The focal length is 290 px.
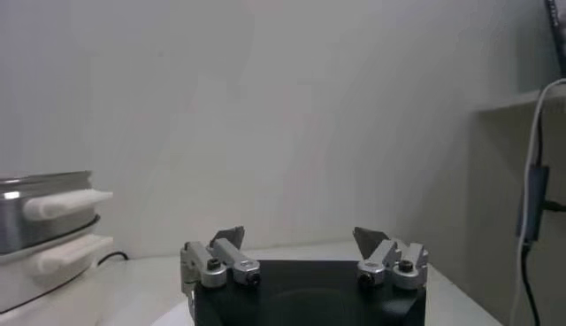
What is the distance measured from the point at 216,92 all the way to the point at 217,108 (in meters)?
0.036

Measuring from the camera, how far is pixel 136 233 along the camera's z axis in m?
0.685

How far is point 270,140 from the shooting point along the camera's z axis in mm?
672

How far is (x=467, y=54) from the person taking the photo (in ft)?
2.182

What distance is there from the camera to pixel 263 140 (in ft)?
2.206

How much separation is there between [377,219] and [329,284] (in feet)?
1.905

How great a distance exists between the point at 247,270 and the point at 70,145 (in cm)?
72.9

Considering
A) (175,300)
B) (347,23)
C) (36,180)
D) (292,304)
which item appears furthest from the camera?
(347,23)

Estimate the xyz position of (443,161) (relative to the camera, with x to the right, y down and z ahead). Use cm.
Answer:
(37.1, -0.6, 68.0)

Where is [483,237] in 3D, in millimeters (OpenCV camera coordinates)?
(474, 177, 691)

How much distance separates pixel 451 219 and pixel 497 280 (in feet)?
0.626

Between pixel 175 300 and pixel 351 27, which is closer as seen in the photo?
pixel 175 300

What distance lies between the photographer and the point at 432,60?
0.665 m

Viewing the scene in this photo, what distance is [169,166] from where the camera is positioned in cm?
67.6

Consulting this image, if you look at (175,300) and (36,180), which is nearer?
(36,180)

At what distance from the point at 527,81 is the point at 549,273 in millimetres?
462

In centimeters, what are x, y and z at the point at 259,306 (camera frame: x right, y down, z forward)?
(-1.2, 6.2, 12.6)

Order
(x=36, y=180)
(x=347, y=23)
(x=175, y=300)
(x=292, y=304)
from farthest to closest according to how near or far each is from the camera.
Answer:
(x=347, y=23) → (x=175, y=300) → (x=36, y=180) → (x=292, y=304)

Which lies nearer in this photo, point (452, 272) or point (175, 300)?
point (175, 300)

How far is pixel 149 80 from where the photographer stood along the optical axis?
66.4cm

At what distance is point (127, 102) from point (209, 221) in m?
0.335

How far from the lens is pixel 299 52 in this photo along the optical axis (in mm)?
661

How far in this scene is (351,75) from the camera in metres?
0.664
